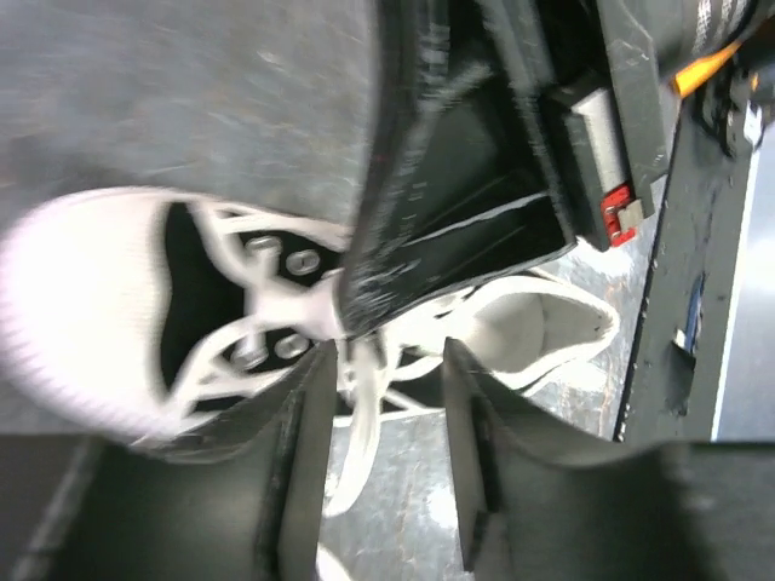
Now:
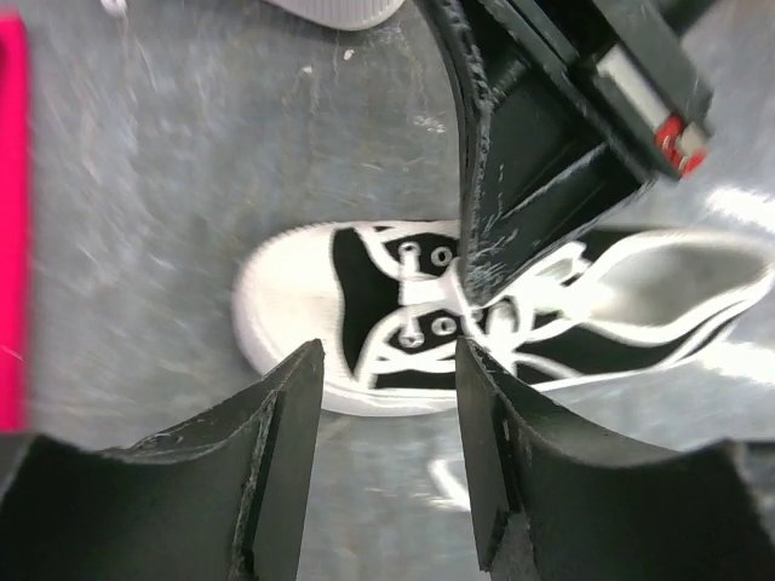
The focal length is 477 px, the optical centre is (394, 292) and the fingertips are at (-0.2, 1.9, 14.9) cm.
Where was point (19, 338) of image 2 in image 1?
out of view
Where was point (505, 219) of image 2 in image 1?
[409, 246]
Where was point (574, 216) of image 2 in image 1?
[481, 258]
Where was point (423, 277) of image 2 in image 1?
[279, 285]
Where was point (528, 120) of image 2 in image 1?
[465, 138]
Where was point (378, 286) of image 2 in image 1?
[215, 286]
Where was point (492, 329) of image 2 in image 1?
[356, 359]
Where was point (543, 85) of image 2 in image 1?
[495, 102]
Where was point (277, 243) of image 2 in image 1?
[82, 204]
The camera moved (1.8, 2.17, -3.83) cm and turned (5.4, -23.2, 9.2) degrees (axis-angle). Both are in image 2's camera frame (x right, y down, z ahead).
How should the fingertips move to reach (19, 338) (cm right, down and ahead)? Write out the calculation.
In image 1: out of view, so can't triangulate
Estimated depth: about 23.1 cm
Right of the camera: about -18.4 cm
Down from the camera: about 2.3 cm
Offset = (right, down, depth) - fingertips = (-18.4, 2.3, 23.1) - (-0.2, 1.9, 14.9) = (-18.2, 0.4, 8.2) cm
Between the fingers? no
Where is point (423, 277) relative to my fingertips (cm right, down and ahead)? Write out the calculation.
In image 1: (279, 285)
Lens distortion: small
Corrected for the turn = (279, 285) rotated by (-5.4, 23.2, -9.2) degrees = (478, 333)
Shift in y = 333 - 277 = 56 px
Pixels from centre = 333 - 292 = 41 px
Depth = (focal length * move down - pixels from centre * move ahead) / shift = (477 * 2.17 - 41 * (-3.83)) / 56 = (1035.09 - (-157.03)) / 56 = 1192.12 / 56 = 21.3 cm
Right of the camera = (x - centre x) * depth / focal length = (423 - 394) * 21.3 / 477 = 1.3 cm
Down from the camera = (y - centre y) * depth / focal length = (277 - 292) * 21.3 / 477 = -0.7 cm
Offset = (right, down, depth) - fingertips = (1.3, -0.7, 21.3) - (-0.2, 1.9, 14.9) = (1.5, -2.6, 6.4) cm
Between the fingers? no
